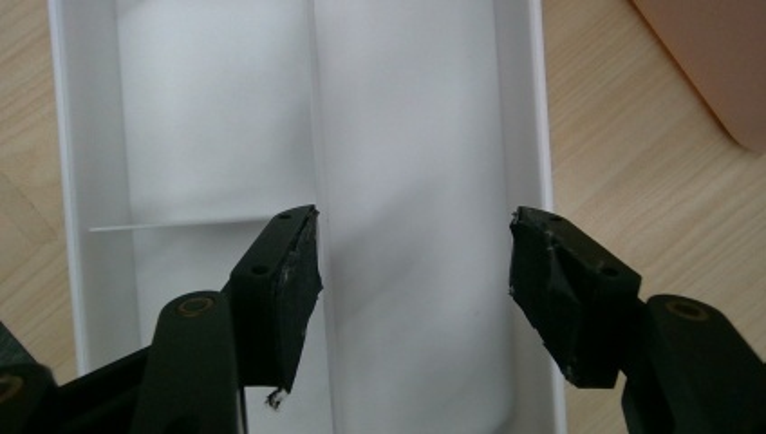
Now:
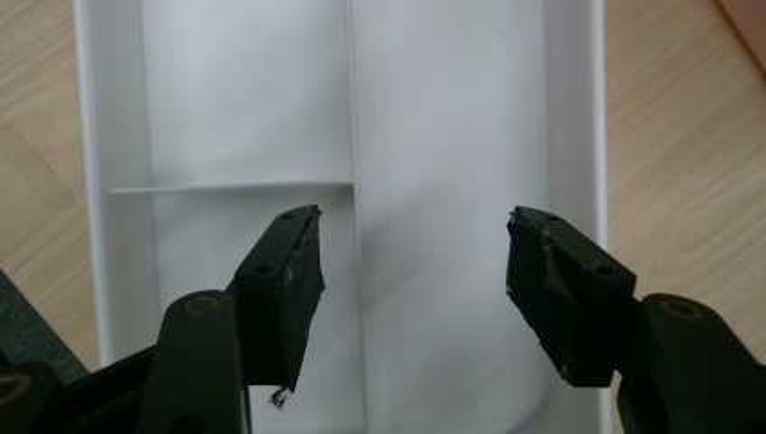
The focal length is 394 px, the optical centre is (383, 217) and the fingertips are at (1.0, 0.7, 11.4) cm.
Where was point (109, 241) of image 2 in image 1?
[88, 277]
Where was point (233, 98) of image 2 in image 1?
[207, 137]
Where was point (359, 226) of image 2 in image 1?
[327, 245]
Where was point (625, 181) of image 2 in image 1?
[580, 203]
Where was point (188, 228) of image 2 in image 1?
[166, 262]
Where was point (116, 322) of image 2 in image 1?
[93, 353]
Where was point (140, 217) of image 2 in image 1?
[118, 254]
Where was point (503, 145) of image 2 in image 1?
[463, 166]
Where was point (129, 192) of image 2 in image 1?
[107, 230]
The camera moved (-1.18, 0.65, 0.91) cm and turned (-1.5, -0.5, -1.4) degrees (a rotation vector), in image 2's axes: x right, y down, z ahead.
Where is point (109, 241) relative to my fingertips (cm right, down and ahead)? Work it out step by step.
In image 1: (88, 277)
Lens distortion: small
Without the rotation = (88, 277) rotated by (1.5, 0.5, 1.4) degrees = (93, 259)
Parallax in y = 259 - 241 = 18 px
Pixels from centre = 259 - 217 = 42 px
Depth = (focal length * move down - pixels from centre * move ahead) / parallax = (394 * 0.65 - 42 * 0.91) / 18 = (256.1 - 38.22) / 18 = 217.88 / 18 = 12.1 cm
Right of the camera = (x - centre x) * depth / focal length = (109 - 383) * 12.1 / 394 = -8.4 cm
Down from the camera = (y - centre y) * depth / focal length = (241 - 217) * 12.1 / 394 = 0.7 cm
Offset = (right, down, depth) - fingertips = (-8.4, 0.7, 12.1) - (1.0, 0.7, 11.4) = (-9.4, 0.0, 0.7) cm
Between the fingers? no
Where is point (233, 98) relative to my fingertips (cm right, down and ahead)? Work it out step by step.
In image 1: (207, 137)
Lens distortion: small
Without the rotation = (207, 137) rotated by (1.5, 0.5, 1.4) degrees = (212, 122)
Parallax in y = 122 - 98 = 24 px
Pixels from centre = 122 - 217 = -95 px
Depth = (focal length * move down - pixels from centre * move ahead) / parallax = (394 * 0.65 - (-95) * 0.91) / 24 = (256.1 - (-86.45)) / 24 = 342.55 / 24 = 14.3 cm
Right of the camera = (x - centre x) * depth / focal length = (233 - 383) * 14.3 / 394 = -5.4 cm
Down from the camera = (y - centre y) * depth / focal length = (98 - 217) * 14.3 / 394 = -4.3 cm
Offset = (right, down, depth) - fingertips = (-5.4, -4.3, 14.3) - (1.0, 0.7, 11.4) = (-6.4, -5.0, 2.9) cm
Between the fingers? no
